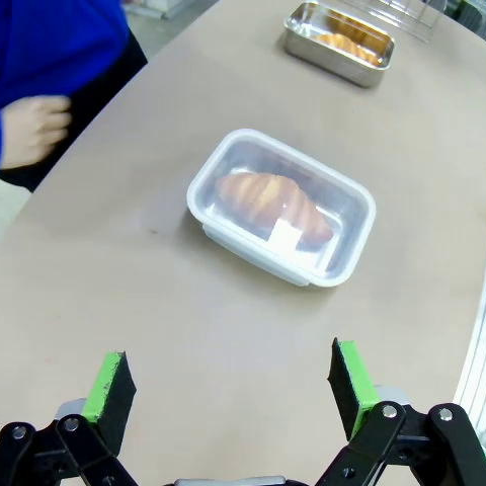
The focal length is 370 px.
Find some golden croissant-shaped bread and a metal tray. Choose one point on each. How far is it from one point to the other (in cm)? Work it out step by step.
Golden croissant-shaped bread: at (261, 199), depth ≈ 40.6 cm
Metal tray: at (314, 19), depth ≈ 58.1 cm
Difference in the image plane ≈ 39.4 cm
Depth difference = 58.1 - 40.6 = 17.5 cm
Distance = √(difference in the image plane² + depth difference²) = √(39.4² + 17.5²) = 43.1 cm
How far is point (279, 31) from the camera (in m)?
0.58
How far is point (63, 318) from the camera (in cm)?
37.9
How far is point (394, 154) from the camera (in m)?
0.49
